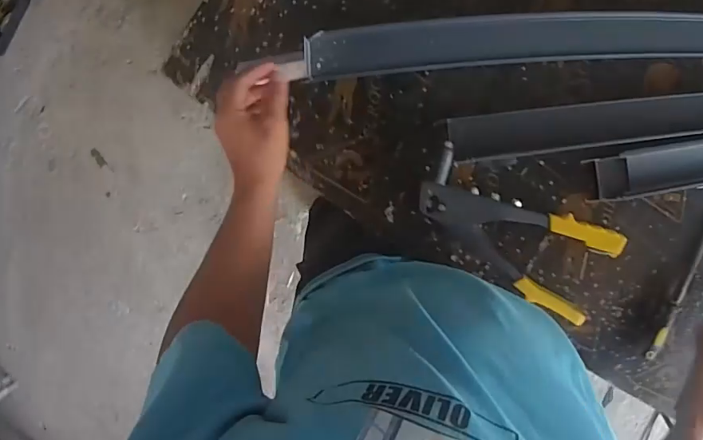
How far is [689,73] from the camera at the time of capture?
19.14 inches

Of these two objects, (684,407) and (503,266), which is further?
(503,266)

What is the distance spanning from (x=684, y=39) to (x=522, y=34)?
214 millimetres

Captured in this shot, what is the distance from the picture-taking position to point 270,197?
455mm

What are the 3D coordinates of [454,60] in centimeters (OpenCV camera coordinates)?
(11.3, -18.1, 52.9)

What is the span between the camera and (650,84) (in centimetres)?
49.8

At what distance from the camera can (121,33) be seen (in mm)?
1424

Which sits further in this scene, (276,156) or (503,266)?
(503,266)

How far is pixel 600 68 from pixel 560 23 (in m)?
0.073

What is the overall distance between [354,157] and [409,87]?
0.101 metres

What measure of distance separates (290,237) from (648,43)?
3.405 feet

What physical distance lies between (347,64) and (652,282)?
454 mm

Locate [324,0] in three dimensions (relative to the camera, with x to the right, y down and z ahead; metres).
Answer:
(-0.040, -0.256, 0.544)

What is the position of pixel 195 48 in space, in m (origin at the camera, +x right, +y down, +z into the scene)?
(-0.207, -0.210, 0.580)

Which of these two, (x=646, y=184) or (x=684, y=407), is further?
(x=646, y=184)

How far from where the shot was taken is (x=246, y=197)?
1.485 feet

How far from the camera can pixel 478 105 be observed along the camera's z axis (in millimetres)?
535

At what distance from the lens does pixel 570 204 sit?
52.5cm

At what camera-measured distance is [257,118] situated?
44.9 cm

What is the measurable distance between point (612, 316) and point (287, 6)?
0.549 metres

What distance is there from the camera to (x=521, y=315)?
1.334ft
